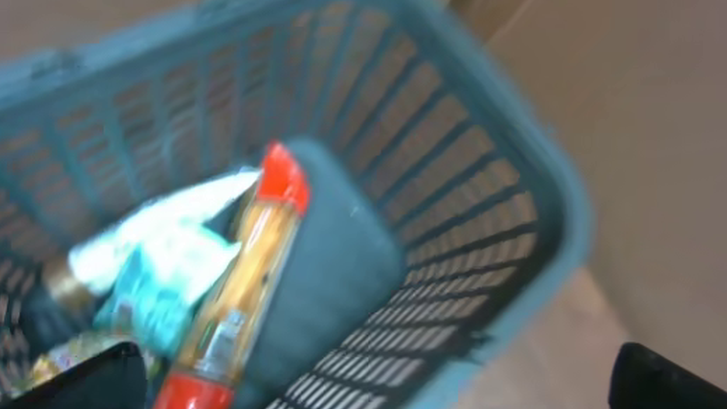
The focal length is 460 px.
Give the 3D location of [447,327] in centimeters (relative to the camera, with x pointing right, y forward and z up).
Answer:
(6.2, 33.3, -9.0)

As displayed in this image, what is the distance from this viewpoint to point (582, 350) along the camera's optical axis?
640 mm

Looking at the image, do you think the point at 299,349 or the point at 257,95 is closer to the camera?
the point at 257,95

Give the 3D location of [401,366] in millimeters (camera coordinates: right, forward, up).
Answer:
(27, 329, -117)

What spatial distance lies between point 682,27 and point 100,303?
26.41 inches

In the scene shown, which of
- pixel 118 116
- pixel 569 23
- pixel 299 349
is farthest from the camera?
pixel 569 23

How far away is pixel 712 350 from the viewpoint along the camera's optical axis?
591 mm

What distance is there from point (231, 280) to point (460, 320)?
225mm

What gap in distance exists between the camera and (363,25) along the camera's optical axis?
402 mm

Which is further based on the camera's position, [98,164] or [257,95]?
[257,95]

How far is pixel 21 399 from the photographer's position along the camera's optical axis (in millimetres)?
70

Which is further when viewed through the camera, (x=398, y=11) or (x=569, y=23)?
(x=569, y=23)

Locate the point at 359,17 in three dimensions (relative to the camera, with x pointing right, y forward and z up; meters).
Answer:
(-0.004, 0.394, 0.162)

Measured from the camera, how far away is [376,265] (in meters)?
0.548

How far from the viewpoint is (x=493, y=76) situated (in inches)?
14.07

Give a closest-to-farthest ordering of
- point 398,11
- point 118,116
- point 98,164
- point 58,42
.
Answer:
point 118,116
point 98,164
point 398,11
point 58,42

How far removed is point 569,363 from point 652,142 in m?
0.316

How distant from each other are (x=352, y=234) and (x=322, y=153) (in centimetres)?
10.6

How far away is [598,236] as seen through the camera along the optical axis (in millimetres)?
675

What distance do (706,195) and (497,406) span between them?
360 millimetres

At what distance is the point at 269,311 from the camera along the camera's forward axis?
49.5 cm

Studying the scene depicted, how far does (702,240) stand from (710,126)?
5.71 inches

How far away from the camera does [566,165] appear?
348 millimetres
